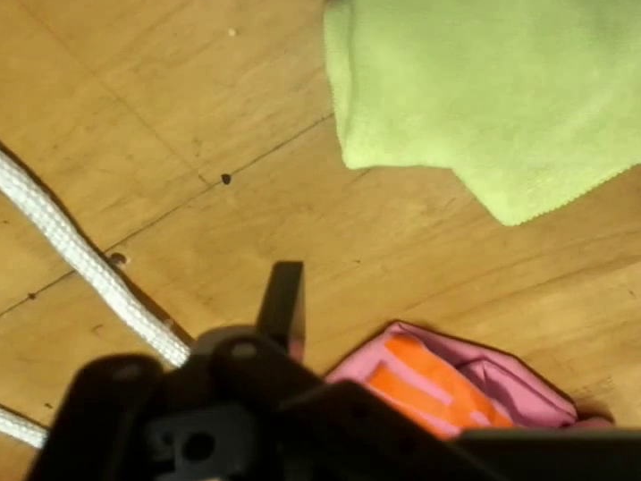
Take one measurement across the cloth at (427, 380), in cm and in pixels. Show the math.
Physical size ≈ 14.5 cm
Edge pixels: (347, 356), (571, 424)
Size in the image = sqrt((571 - 347)^2 + (424 - 356)^2) = 234 px
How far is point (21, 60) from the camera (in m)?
0.292
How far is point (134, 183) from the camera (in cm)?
33.0
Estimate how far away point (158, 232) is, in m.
0.349
